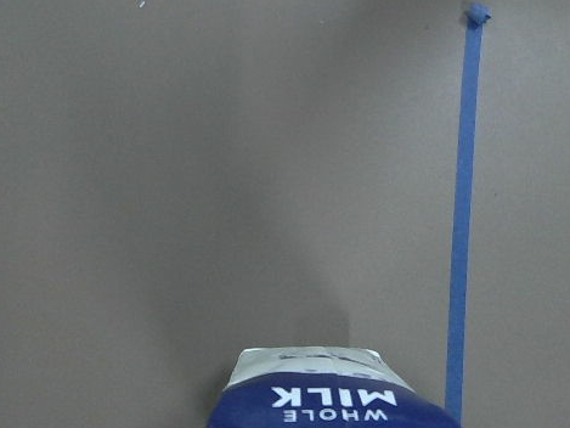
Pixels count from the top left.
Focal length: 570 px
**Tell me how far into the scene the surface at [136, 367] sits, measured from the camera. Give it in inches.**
About 13 inches from the camera.

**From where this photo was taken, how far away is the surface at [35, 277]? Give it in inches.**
The surface at [35, 277] sits about 13 inches away.

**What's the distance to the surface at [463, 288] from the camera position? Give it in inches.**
It's about 13 inches away.

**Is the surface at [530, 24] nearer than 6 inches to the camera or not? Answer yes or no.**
no

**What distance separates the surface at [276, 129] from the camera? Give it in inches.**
The camera is 14 inches from the surface at [276, 129].

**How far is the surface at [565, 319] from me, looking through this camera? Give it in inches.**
I'd say 13 inches.

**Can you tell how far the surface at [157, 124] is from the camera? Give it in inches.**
Somewhere near 13 inches.

